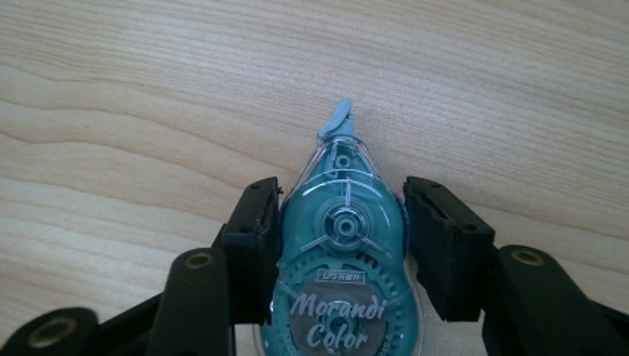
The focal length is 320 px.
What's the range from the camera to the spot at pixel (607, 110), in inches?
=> Somewhere near 4.7 inches.
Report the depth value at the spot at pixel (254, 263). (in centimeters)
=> 6.8 centimeters or so.
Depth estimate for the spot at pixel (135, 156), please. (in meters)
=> Looks like 0.127 meters.
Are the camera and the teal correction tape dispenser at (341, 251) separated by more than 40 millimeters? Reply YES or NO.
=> YES
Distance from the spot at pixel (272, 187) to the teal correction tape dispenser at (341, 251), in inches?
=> Estimated: 1.0 inches.
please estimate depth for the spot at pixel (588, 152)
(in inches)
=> I'd estimate 4.6 inches.
